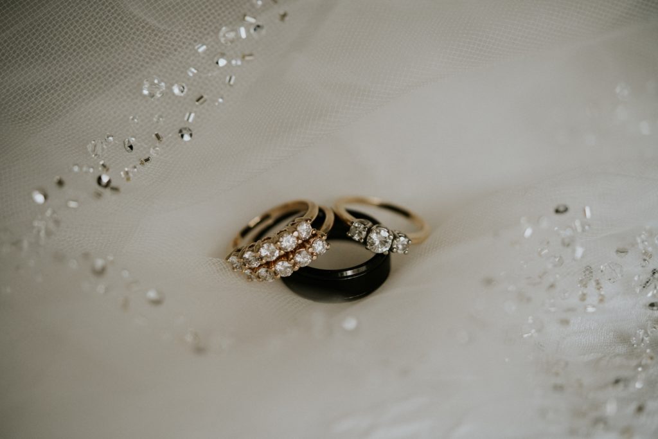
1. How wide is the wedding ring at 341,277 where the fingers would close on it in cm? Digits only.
2.0
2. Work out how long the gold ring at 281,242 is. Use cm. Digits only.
2.3
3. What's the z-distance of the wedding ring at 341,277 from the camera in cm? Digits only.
13.9
